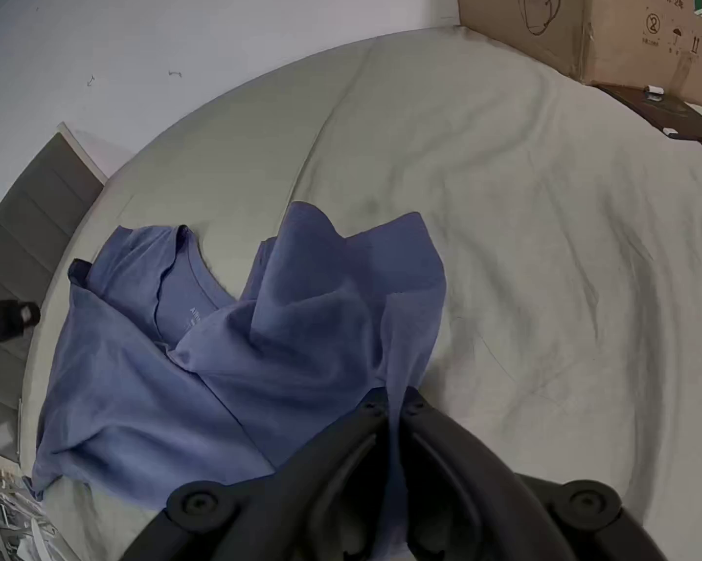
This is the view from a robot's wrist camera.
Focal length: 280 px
(1) Tell me which of the spot at pixel (415, 441) and the spot at pixel (354, 61) is more distant from the lens.
[1] the spot at pixel (415, 441)
[2] the spot at pixel (354, 61)
Solution: 2
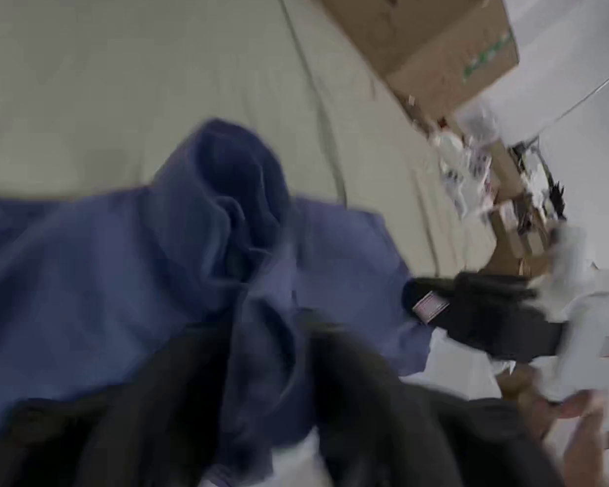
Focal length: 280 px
(2) Tell me which of the spot at pixel (240, 35) and the spot at pixel (417, 94) is more distant from the lens.
[1] the spot at pixel (417, 94)
[2] the spot at pixel (240, 35)
Solution: 1
